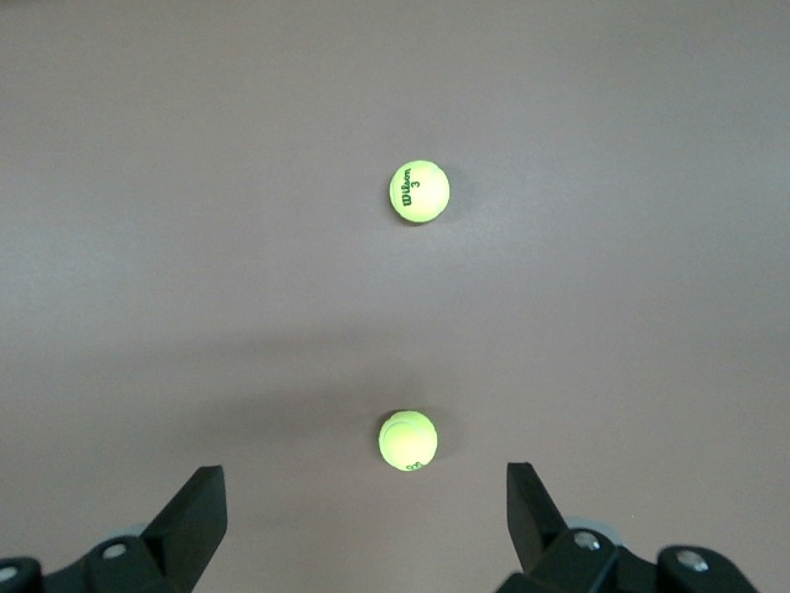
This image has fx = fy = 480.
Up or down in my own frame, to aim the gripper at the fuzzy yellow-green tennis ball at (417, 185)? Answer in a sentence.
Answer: For pointing at the fuzzy yellow-green tennis ball at (417, 185), the required vertical shift in the gripper's own frame is up.
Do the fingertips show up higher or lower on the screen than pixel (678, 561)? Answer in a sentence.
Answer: In the image, the fingertips appear higher than pixel (678, 561).
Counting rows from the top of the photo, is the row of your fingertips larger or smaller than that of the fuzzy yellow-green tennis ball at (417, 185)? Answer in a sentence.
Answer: The row number is larger for the fingertips.
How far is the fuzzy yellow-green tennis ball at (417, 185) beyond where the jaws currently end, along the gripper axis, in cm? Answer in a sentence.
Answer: The remaining forward travel before the fingers are even with the fuzzy yellow-green tennis ball at (417, 185) is 37.2 centimeters.
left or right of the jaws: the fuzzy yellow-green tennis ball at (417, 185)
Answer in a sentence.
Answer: In this image, the fuzzy yellow-green tennis ball at (417, 185) sits on the gripper's right.
